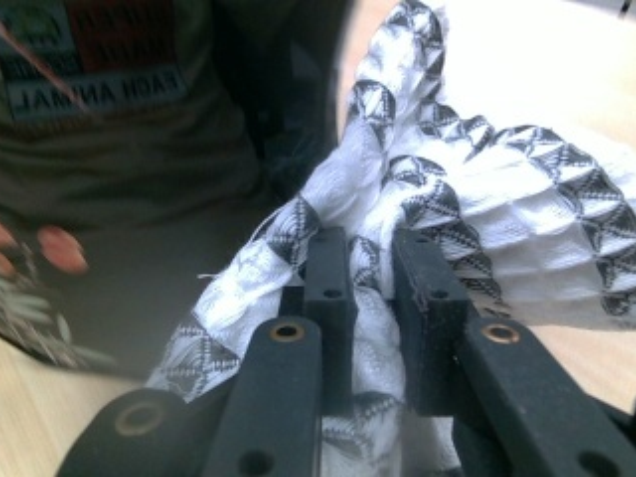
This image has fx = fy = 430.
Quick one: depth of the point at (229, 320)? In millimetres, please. 89 mm
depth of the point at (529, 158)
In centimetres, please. 10.3 cm
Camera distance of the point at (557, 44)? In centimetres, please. 33.5 cm
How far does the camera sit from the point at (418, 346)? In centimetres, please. 7.7 cm
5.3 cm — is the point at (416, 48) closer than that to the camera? nope
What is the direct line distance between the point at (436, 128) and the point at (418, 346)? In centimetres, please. 7.5 cm
